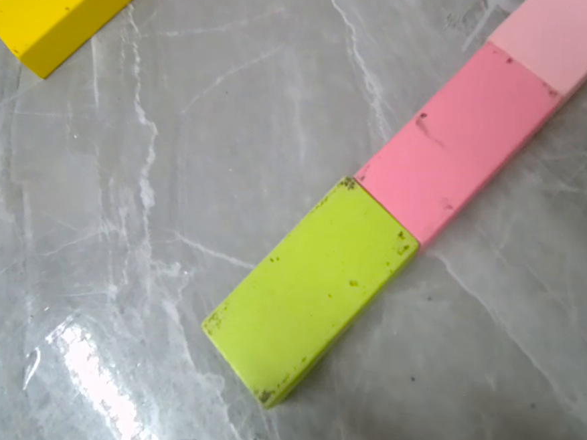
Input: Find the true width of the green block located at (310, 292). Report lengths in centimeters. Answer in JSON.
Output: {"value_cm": 3.0}
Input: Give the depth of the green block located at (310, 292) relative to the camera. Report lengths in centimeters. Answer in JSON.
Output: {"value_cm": 12.9}
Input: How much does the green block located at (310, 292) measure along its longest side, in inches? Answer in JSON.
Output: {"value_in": 2.4}
